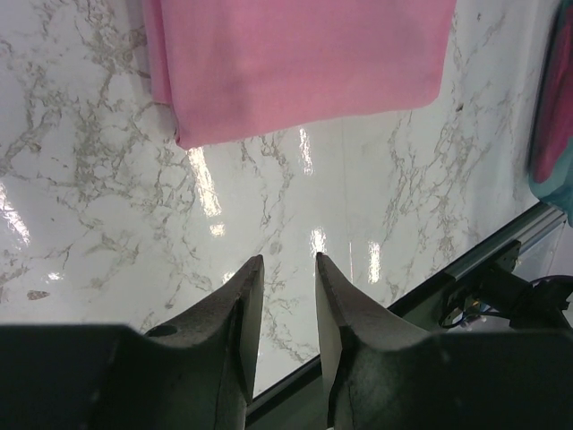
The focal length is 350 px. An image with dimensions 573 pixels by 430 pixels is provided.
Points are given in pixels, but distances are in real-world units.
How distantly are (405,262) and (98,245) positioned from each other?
0.334 metres

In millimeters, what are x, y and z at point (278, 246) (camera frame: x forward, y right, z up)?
(299, -11, -25)

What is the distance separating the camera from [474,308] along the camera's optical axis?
59.6cm

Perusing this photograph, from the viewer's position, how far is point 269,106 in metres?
0.224

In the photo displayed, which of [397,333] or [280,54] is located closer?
[397,333]

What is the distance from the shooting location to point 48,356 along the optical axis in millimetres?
33

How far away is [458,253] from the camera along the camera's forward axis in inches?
19.75

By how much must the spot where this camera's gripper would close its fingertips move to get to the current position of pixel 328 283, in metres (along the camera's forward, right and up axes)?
(-0.040, 0.013, -0.002)

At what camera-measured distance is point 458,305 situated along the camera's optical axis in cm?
55.2

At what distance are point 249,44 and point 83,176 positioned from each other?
0.120 meters

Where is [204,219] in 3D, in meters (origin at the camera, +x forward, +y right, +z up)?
(0.249, -0.062, -0.002)

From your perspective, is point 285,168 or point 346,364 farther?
point 285,168

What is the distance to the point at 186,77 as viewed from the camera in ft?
0.622

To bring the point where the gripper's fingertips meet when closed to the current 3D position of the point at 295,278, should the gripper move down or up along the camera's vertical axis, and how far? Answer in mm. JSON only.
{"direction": "down", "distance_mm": 38}

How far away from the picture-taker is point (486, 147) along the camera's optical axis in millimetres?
429

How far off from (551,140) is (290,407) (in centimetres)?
47.3

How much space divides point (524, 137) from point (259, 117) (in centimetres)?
42.4

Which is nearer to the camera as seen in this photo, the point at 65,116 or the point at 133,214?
the point at 65,116

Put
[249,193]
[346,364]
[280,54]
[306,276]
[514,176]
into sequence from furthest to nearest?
[514,176] → [306,276] → [249,193] → [280,54] → [346,364]

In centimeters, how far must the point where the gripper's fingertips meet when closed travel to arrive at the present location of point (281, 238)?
14.8

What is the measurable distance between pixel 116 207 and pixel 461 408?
0.219 m

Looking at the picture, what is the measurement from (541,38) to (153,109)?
444mm

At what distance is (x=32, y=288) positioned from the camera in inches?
7.96

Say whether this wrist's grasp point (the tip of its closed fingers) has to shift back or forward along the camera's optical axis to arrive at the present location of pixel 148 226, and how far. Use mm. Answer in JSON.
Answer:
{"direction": "forward", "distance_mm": 78}

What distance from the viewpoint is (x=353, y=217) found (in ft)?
1.111

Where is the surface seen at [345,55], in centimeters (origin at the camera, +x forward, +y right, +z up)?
(24.2, 3.7, 11.1)

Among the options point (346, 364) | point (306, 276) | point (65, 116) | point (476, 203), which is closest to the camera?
point (346, 364)
